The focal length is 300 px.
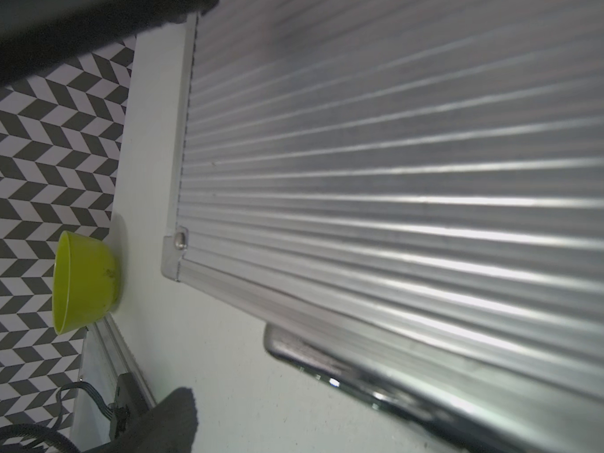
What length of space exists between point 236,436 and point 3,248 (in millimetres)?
471

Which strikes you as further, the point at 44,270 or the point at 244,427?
the point at 44,270

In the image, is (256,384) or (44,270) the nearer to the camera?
(256,384)

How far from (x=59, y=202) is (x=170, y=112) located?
277 millimetres

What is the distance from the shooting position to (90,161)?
483 millimetres

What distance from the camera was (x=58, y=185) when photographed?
466 millimetres

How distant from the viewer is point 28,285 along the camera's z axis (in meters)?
0.469

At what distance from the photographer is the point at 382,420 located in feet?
0.400

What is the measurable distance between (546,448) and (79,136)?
0.591 metres

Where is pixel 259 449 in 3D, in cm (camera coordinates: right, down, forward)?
(-2.5, 12.3, 17.7)

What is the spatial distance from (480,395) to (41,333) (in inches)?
25.05

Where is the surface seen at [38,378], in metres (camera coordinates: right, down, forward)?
(-0.441, 0.237, 0.512)

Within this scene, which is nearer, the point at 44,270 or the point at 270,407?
the point at 270,407

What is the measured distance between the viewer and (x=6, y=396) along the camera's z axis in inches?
19.36

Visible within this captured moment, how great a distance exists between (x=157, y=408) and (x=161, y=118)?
341mm

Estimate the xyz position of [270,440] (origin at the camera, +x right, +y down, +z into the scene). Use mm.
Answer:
(-17, 114, 171)

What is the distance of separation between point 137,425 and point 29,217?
518 millimetres

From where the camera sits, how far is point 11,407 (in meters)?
0.500

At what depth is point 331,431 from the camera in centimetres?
14.3

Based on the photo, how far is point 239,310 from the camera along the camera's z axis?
7.71 inches

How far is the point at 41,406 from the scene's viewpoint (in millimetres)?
528
